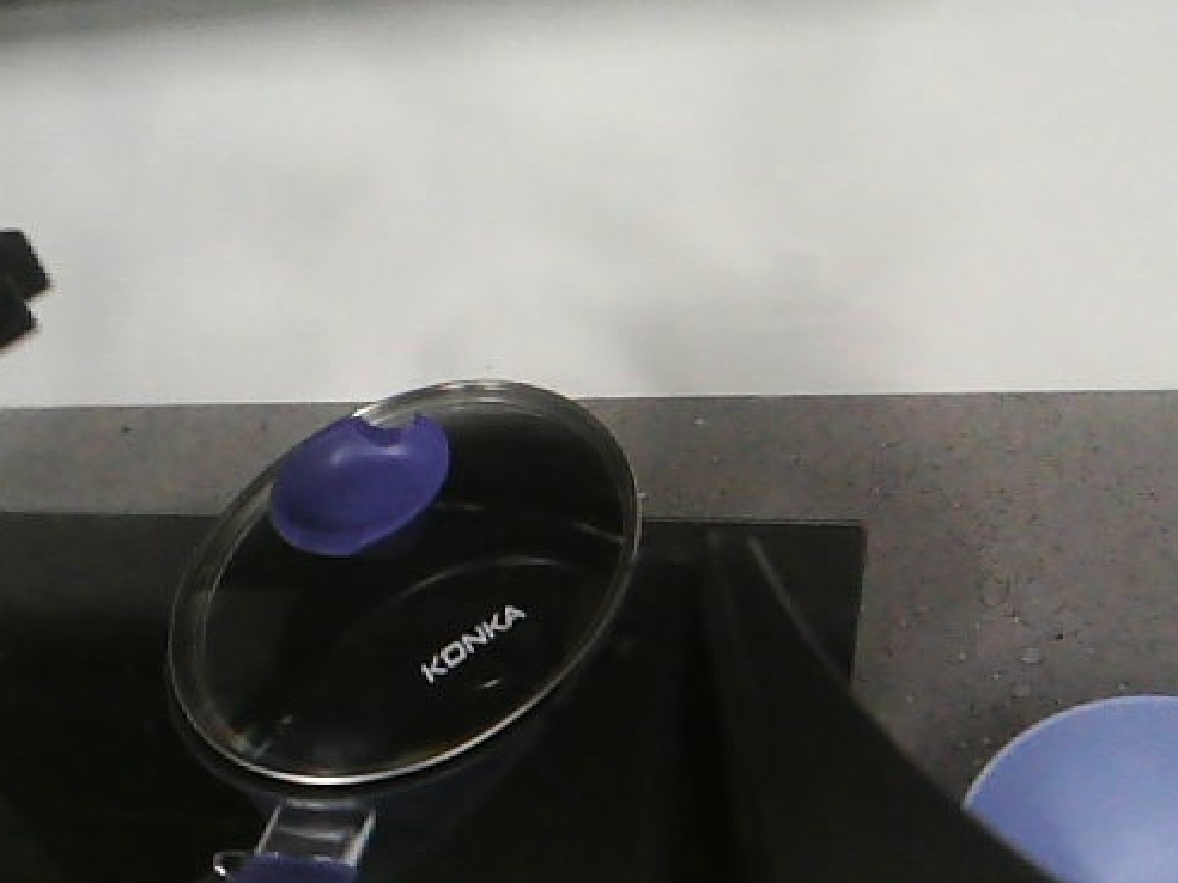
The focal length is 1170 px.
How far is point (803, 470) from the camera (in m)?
0.64
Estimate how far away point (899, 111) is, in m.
0.56
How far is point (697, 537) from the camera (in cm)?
60.8
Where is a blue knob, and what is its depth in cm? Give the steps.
Location: (355, 479)
Endpoints: (279, 531), (441, 429)
Size in pixels = √((441 - 279)² + (531 - 429)²) = 191 px
True size ≈ 6.1 cm
Depth = focal length · true size / size in pixels = 1170 · 6.1 / 191 = 37.4 cm
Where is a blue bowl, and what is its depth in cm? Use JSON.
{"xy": [1155, 802], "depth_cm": 42.0}
